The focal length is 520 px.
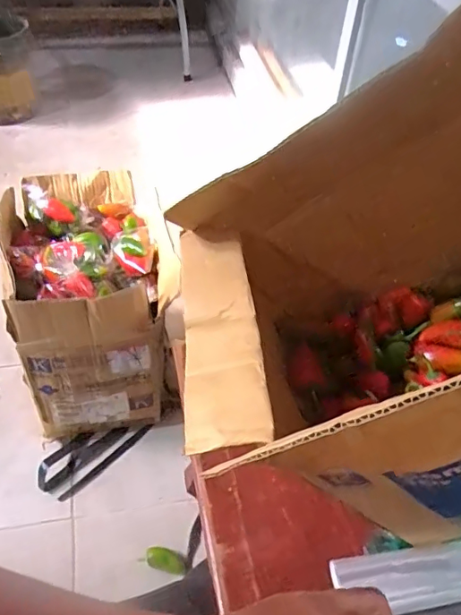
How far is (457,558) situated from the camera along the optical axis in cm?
59.1

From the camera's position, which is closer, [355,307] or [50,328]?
[355,307]

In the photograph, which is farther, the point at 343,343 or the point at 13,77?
the point at 13,77

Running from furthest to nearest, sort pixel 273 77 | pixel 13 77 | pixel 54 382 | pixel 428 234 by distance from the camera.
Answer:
1. pixel 273 77
2. pixel 13 77
3. pixel 54 382
4. pixel 428 234

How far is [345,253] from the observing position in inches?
24.06

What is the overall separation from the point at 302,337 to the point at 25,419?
2.828 ft

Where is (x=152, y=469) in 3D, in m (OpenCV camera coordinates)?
(-0.169, 0.351, 1.117)

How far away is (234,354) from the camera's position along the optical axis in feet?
1.493

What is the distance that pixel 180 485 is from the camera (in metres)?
1.093

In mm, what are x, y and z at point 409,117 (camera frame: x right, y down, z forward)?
(160, -170, 477)

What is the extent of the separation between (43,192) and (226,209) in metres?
0.708

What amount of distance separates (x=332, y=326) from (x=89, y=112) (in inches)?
76.67

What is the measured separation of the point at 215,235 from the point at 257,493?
1.062 feet

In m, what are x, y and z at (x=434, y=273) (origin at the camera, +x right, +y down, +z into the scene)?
(0.241, -0.040, 0.628)

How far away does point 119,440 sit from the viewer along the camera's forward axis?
44.98 inches

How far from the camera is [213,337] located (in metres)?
0.475

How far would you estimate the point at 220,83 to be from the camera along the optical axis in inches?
102.68

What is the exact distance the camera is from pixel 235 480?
0.650 m

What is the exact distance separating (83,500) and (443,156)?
0.925m

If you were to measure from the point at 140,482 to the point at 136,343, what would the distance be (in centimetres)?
32.9

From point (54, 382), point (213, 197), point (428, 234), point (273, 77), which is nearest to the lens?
point (213, 197)

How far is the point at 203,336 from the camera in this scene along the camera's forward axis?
1.579 ft

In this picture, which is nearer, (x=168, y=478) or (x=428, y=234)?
(x=428, y=234)
